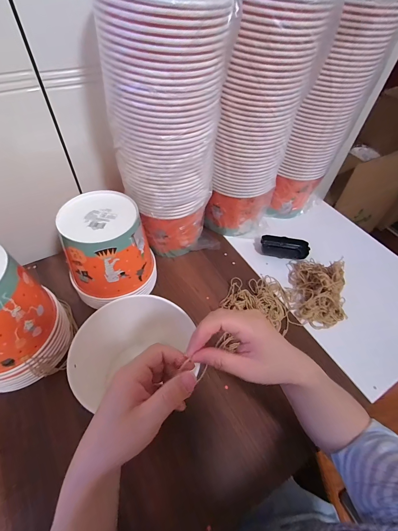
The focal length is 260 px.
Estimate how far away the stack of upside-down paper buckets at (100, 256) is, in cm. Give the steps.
Edges: (90, 191), (120, 297)
True span: about 20.8 cm
Span in pixels = sqrt((120 - 90)^2 + (297 - 191)^2) = 110 px
Distance = focal length * true span / span in pixels = 260 * 20.8 / 110 = 49.2 cm
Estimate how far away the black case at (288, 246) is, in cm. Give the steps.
Edges: (260, 244), (310, 250)
True span: about 12.0 cm
Span in pixels = sqrt((310 - 260)^2 + (250 - 244)^2) = 50 px
Distance = focal length * true span / span in pixels = 260 * 12.0 / 50 = 62.4 cm
